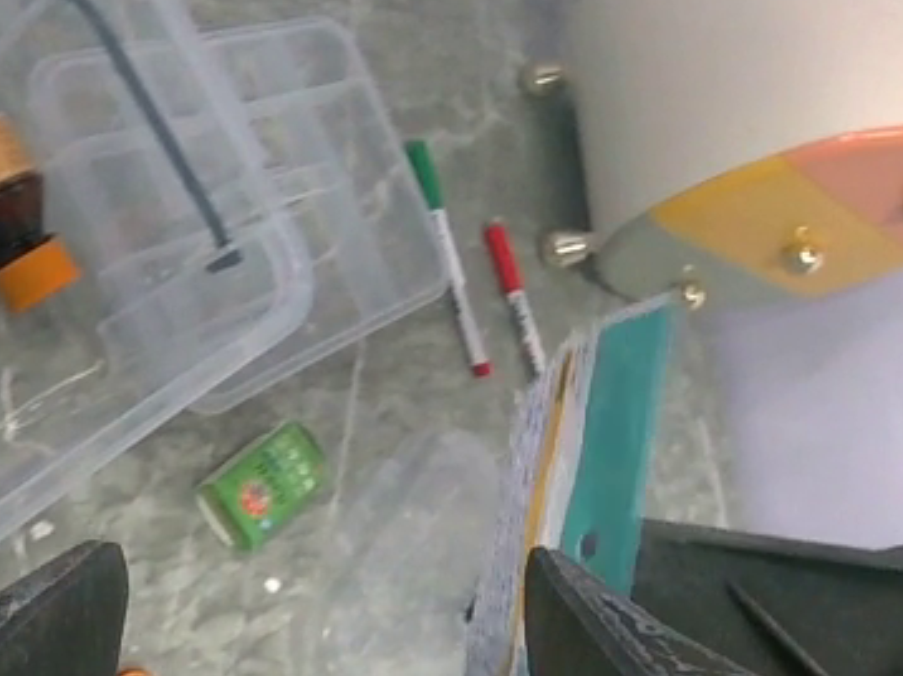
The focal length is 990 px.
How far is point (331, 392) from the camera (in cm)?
49.5
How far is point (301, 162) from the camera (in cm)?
51.1
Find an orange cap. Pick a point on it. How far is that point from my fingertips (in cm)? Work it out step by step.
Where the fingertips would meet: pixel (368, 575), depth ≈ 14.9 cm
Orange cap: pixel (46, 268), depth ≈ 35.6 cm
Forward = object depth - fingertip depth = 35.6 - 14.9 = 20.7 cm
Right of the fingertips ≈ -11.5 cm
Down from the fingertips ≈ -8.5 cm
Straight-line distance = sqrt(forward^2 + right^2 + down^2) = sqrt(20.7^2 + (-11.5)^2 + (-8.5)^2) = 25.2 cm
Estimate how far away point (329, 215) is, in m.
0.518
